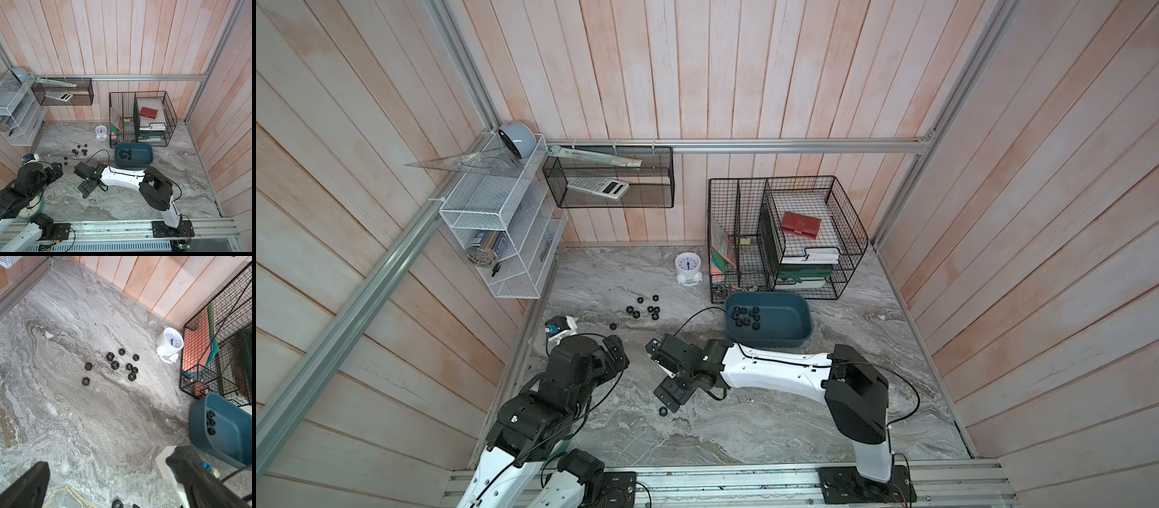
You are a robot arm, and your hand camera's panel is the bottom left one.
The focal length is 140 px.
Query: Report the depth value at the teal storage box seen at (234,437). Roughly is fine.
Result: 50cm.
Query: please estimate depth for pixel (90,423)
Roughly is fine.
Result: 31cm.
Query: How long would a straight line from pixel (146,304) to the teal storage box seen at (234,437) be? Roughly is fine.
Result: 55cm.
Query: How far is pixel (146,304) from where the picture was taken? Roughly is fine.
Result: 59cm.
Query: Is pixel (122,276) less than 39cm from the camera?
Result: Nope.
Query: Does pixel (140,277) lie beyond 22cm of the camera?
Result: Yep.
